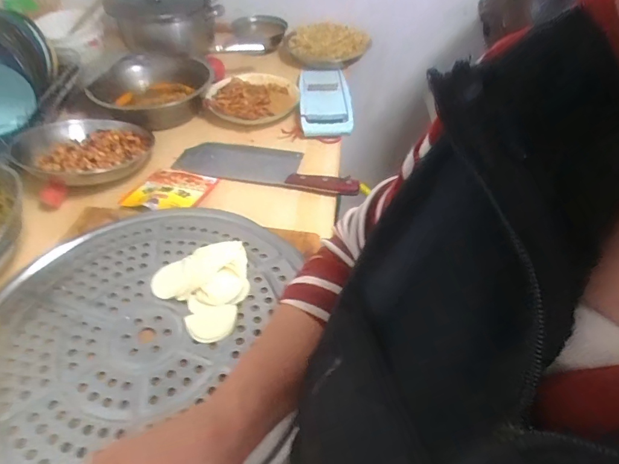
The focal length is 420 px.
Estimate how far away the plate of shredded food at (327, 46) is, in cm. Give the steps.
Opposite edges: (284, 44), (371, 44)
Physical span ≈ 20.9 cm
Apparent span = 371 - 284 = 87 px
Distance from the camera = focal length × physical span / apparent span = 420 × 20.9 / 87 = 100.9 cm
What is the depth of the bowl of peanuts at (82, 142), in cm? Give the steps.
Opposite edges: (9, 152), (151, 152)
Physical span ≈ 24.6 cm
Apparent span = 151 - 9 = 142 px
Distance from the camera = focal length × physical span / apparent span = 420 × 24.6 / 142 = 72.8 cm
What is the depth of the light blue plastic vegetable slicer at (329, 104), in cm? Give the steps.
Opposite edges: (326, 70), (327, 137)
Physical span ≈ 14.3 cm
Apparent span = √((327 - 326)² + (137 - 70)²) = 67 px
Distance from the camera = focal length × physical span / apparent span = 420 × 14.3 / 67 = 89.6 cm
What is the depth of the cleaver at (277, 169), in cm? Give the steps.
Opposite edges: (178, 157), (360, 183)
Physical span ≈ 32.5 cm
Apparent span = √((360 - 178)² + (183 - 157)²) = 184 px
Distance from the camera = focal length × physical span / apparent span = 420 × 32.5 / 184 = 74.2 cm
